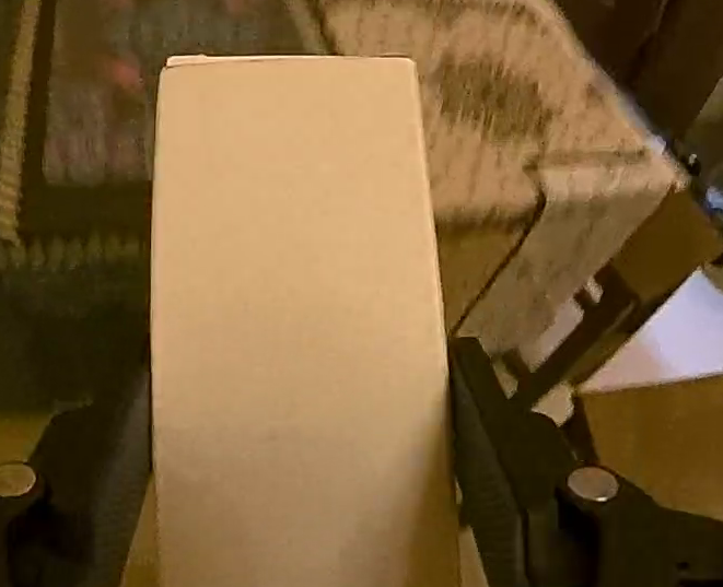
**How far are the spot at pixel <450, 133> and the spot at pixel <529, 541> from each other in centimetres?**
37.6

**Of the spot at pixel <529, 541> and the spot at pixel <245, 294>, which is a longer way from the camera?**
spot at pixel <245, 294>

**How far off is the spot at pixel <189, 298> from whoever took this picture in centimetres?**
11.0

